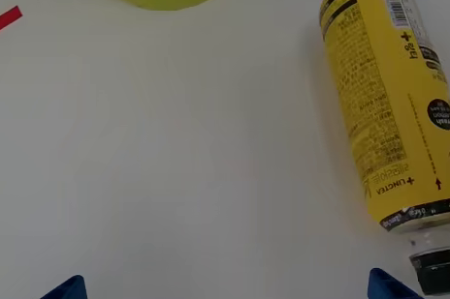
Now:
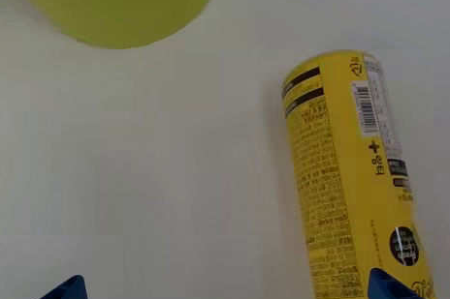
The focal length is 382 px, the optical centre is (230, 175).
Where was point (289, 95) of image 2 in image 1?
[326, 14]
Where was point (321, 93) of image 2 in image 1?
[354, 2]
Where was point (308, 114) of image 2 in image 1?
[344, 22]
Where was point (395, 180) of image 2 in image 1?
[428, 63]
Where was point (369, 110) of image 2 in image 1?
[399, 9]
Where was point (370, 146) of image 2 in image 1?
[403, 36]
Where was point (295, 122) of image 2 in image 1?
[332, 33]
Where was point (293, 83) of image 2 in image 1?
[329, 3]
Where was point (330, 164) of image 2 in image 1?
[367, 57]
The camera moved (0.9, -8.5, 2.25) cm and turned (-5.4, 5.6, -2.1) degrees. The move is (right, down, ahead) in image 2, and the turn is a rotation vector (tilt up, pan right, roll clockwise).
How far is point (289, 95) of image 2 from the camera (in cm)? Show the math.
Same point in image 1: (326, 14)
Lens distortion: small
Corrected for the turn = (326, 14) rotated by (5.4, -5.6, 2.1) degrees = (297, -23)
Shift in y = -23 - 95 = -118 px
Pixels from centre = -23 - 175 = -198 px
Depth = (focal length * move down - pixels from centre * move ahead) / shift = (382 * (-8.5) - (-198) * 2.25) / (-118) = (-3247 - (-445.5)) / (-118) = -2801.5 / (-118) = 23.7 cm
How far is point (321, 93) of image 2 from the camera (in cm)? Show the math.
Same point in image 1: (354, 2)
Lens distortion: small
Corrected for the turn = (354, 2) rotated by (5.4, -5.6, 2.1) degrees = (326, -34)
Shift in y = -34 - 93 = -127 px
Pixels from centre = -34 - 175 = -209 px
Depth = (focal length * move down - pixels from centre * move ahead) / shift = (382 * (-8.5) - (-209) * 2.25) / (-127) = (-3247 - (-470.25)) / (-127) = -2776.75 / (-127) = 21.9 cm
